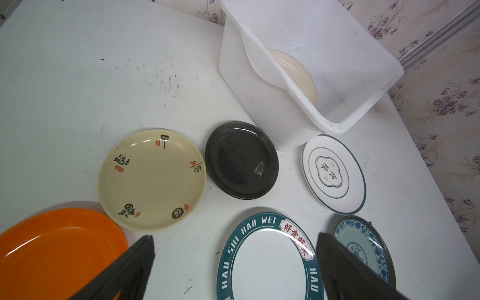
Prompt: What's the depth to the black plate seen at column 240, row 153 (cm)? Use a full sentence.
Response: The camera sees the black plate seen at column 240, row 153 at a depth of 34.0 centimeters.

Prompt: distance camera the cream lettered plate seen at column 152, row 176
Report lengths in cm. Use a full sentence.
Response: The depth of the cream lettered plate seen at column 152, row 176 is 27.3 centimeters.

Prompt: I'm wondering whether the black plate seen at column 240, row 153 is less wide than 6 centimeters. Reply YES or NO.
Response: NO

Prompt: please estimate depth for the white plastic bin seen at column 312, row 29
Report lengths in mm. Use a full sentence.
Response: Seen from the camera, the white plastic bin seen at column 312, row 29 lies at a depth of 545 millimeters.

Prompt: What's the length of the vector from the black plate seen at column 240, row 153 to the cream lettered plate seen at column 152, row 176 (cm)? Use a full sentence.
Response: Measured in 3D, the distance from the black plate seen at column 240, row 153 to the cream lettered plate seen at column 152, row 176 is 16.2 centimeters.

